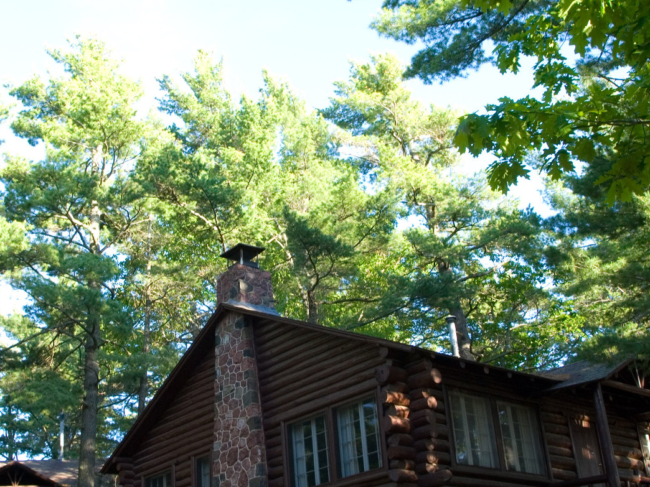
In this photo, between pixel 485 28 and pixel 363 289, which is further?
pixel 363 289

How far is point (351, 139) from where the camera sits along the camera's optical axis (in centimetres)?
3421

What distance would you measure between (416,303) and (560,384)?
32.6 feet

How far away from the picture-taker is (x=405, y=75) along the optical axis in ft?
51.5

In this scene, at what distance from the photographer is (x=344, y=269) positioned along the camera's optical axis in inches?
1095

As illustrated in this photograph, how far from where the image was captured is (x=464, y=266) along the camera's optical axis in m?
26.9

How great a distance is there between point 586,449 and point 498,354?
13.8 meters

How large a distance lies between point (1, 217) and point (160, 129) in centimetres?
1216

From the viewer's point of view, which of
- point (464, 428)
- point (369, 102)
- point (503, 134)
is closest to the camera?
point (503, 134)

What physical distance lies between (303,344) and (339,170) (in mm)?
17825

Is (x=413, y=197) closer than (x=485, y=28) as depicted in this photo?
No

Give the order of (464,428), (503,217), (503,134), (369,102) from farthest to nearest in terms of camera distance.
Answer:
1. (369,102)
2. (503,217)
3. (464,428)
4. (503,134)

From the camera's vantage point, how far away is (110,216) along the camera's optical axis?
29.2 m

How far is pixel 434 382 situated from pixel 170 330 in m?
20.8

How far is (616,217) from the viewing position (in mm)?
16341

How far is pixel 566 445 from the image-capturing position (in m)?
16.3

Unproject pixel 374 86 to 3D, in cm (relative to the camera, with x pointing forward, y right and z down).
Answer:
(3342, 195, -631)

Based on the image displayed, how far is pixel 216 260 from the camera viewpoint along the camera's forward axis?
99.6 ft

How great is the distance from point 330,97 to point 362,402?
21.3m

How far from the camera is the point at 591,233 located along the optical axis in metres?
17.3

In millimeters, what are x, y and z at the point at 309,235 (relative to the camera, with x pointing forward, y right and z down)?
(23185, -450, -222)

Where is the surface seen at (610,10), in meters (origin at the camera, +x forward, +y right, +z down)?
(6.09, 2.02, -1.66)

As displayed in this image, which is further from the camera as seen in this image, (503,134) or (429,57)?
(429,57)
